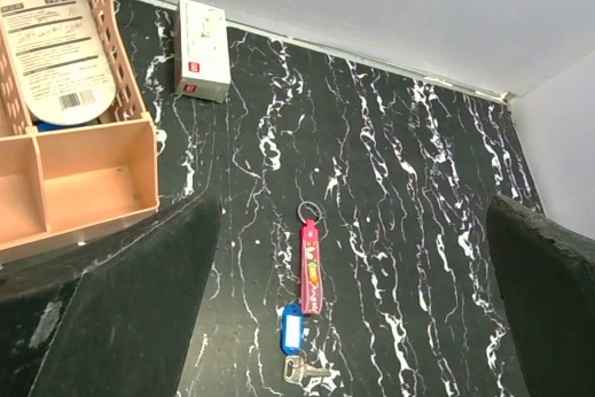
Operator: Where is the small white box located at (x=200, y=51) left-right relative to the gripper fingers, and how far?
1: right 6.8 in
2: left 6.8 in
Robot: 2
Operator: How far is it from the fingertips to the orange divided organizer located at (x=72, y=185)?
1: 13.7 in
2: 7.7 in
Robot: 1
Operator: I need the approach-axis distance from the fingertips to the small white box located at (x=200, y=51).
1: 12.4 in
2: 18.2 in
Robot: 1
